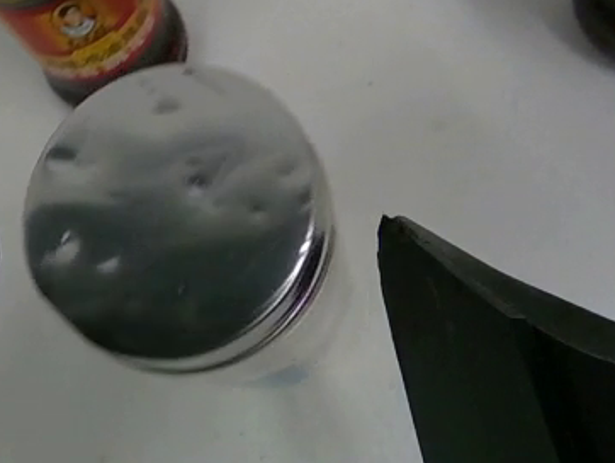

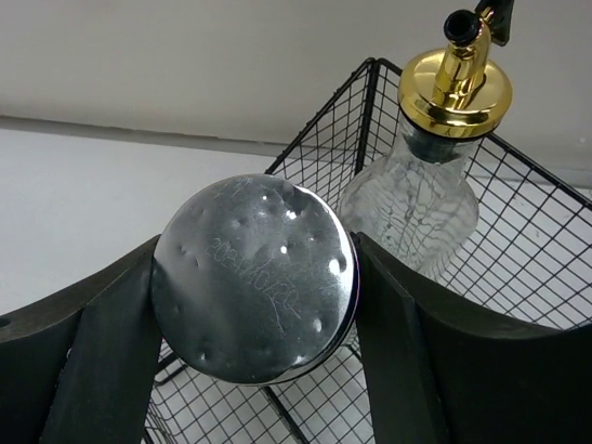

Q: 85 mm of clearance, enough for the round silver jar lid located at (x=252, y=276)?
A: Yes
